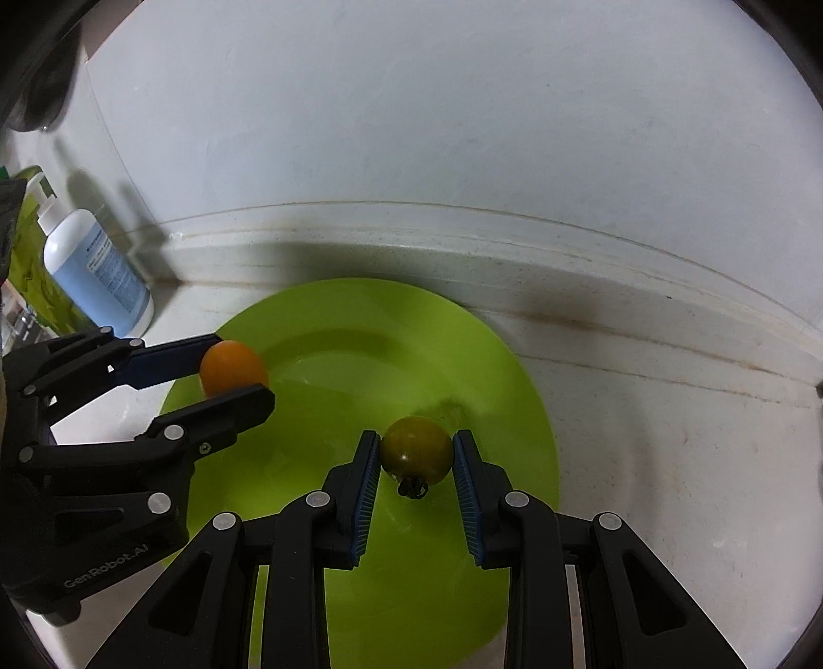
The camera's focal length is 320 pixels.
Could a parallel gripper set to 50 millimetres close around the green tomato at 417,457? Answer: yes
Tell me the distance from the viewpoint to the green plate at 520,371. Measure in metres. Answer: 0.149
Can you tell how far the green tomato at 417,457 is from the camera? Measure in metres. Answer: 0.109
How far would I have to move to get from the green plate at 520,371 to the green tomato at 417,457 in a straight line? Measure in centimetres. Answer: 7.0
